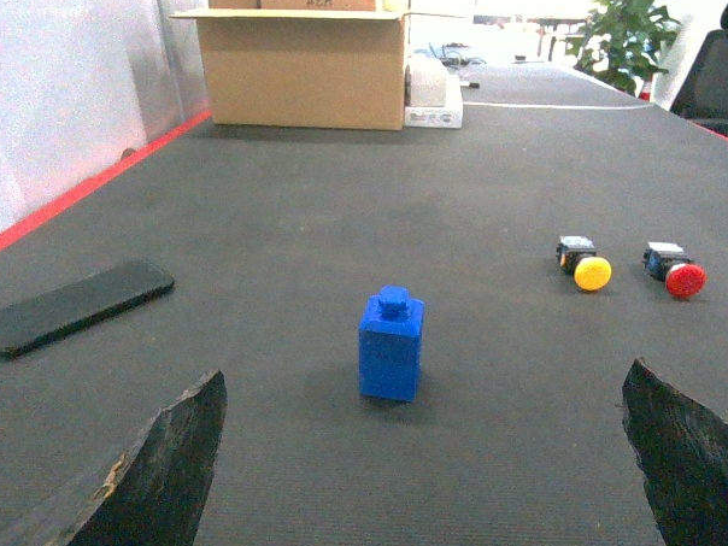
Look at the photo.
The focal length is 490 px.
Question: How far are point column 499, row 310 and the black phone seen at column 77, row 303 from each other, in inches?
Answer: approx 17.3 in

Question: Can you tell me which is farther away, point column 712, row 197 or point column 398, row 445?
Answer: I'd go with point column 712, row 197.

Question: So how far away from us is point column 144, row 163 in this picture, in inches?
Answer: Around 37.7 in.

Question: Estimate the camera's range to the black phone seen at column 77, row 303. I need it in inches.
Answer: 20.2 in, roughly.

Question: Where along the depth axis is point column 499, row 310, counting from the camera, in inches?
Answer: Approximately 20.2 in.

